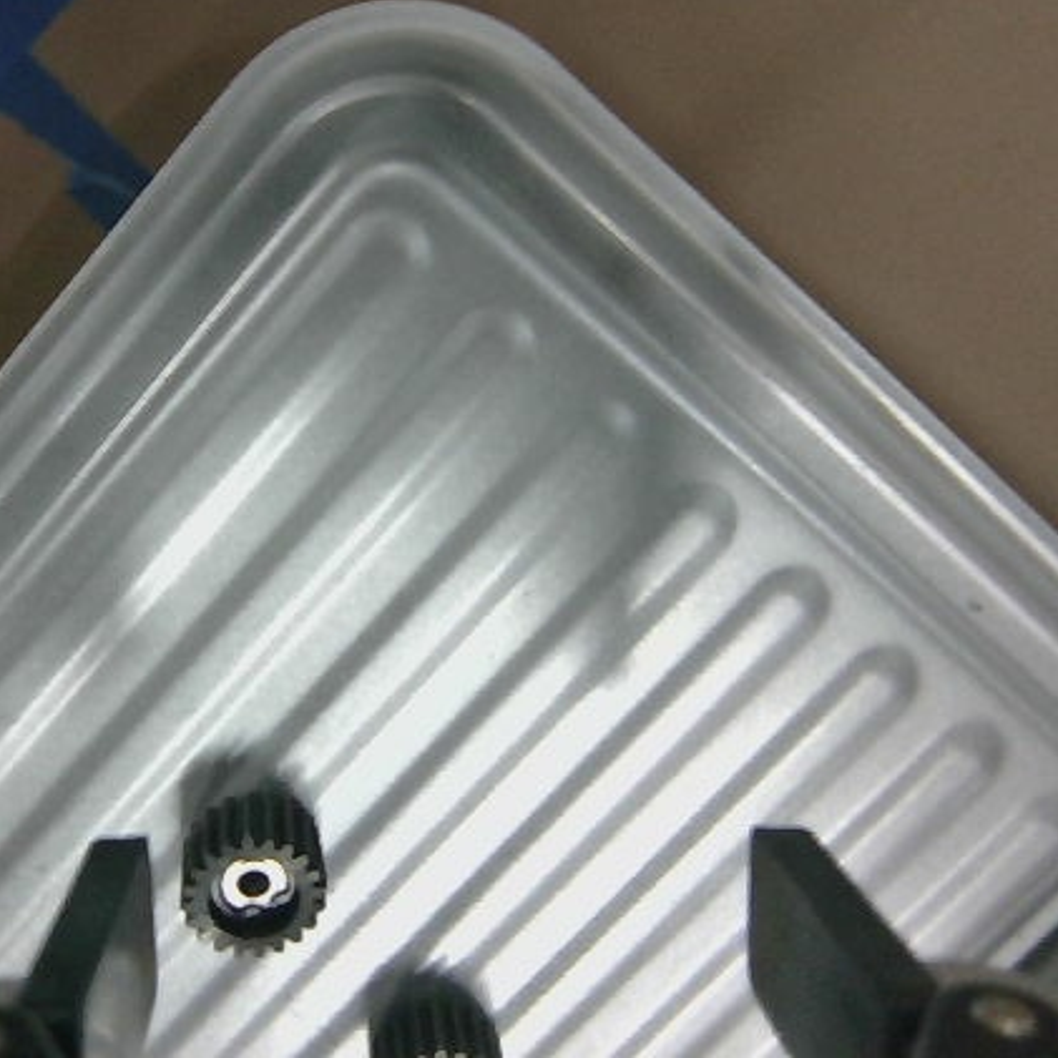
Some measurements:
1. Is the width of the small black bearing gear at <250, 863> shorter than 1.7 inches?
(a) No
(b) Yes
(b)
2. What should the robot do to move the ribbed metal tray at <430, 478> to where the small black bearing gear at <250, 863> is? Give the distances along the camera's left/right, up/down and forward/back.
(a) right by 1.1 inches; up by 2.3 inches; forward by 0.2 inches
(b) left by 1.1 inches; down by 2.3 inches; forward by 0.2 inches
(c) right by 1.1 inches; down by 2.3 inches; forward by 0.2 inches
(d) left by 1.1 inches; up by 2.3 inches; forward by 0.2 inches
(b)
